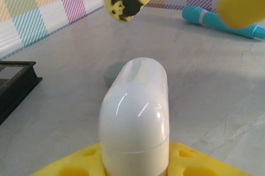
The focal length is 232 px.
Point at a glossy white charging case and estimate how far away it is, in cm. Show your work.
Position in the image: (133, 123)
Edge pixels: (98, 133), (169, 133)
Size in the image = 169 − 98 = 71 px
Real size ≈ 2.0 cm
Depth = focal length × real size ÷ size in the image = 232 × 2.0 ÷ 71 = 6.5 cm
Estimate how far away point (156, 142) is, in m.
0.062
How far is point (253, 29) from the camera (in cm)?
51.1
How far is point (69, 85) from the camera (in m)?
0.454
